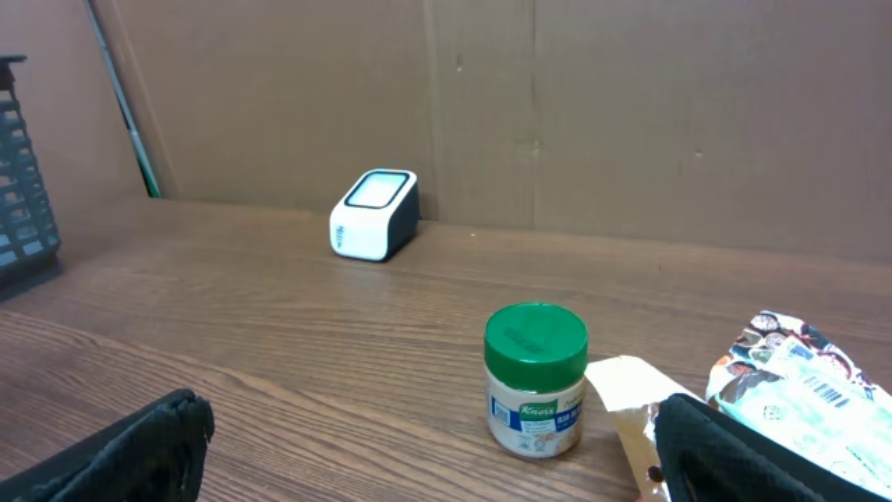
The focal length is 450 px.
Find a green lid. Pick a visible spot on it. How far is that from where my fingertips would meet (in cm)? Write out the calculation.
Where the fingertips would meet: pixel (440, 415), depth ≈ 9.5 cm
Green lid: pixel (537, 335), depth ≈ 28.5 cm
Ahead = object depth - fingertip depth = 28.5 - 9.5 = 19.0 cm
Right of the fingertips ≈ 6.0 cm
Down from the fingertips ≈ 2.0 cm
Straight-line distance = sqrt(ahead^2 + right^2 + down^2) = sqrt(19.0^2 + 6.0^2 + 2.0^2) = 20.0 cm
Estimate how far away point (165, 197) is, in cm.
102.3
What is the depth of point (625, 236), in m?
0.595
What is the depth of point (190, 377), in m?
0.402
